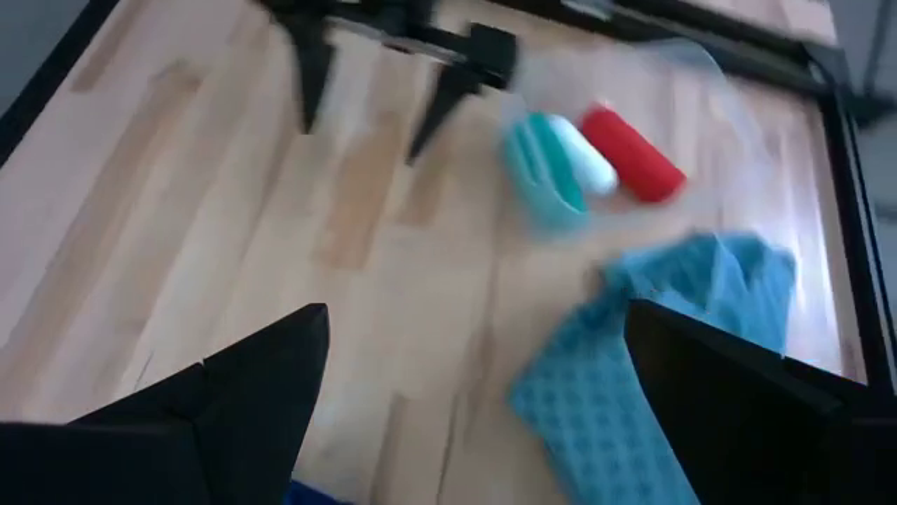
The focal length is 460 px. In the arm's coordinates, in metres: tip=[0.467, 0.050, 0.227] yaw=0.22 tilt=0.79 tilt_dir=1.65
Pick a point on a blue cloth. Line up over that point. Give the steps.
Blue cloth: at (718, 275)
Where the gripper would land: (414, 409)
Error right in the picture: about 0.228 m
Error up in the picture: about 0.098 m
Picture right, in the arm's axes = (cos(yaw), sin(yaw)) = (cos(0.22), sin(0.22)) = (0.976, 0.218)
Picture up, in the arm's axes = (-sin(yaw), cos(yaw)) = (-0.218, 0.976)
Move = error right * picture right + error up * picture up = 0.228 * (0.976, 0.218) + 0.098 * (-0.218, 0.976) = (0.201, 0.145) m
New position = tip + move = (0.467, 0.050) + (0.201, 0.145) = (0.668, 0.195) m
Length of the move = sqrt(0.201^2 + 0.145^2) = 0.248 m
Already lined up (within 0.02 m)? 0.248 >= 0.02, so no
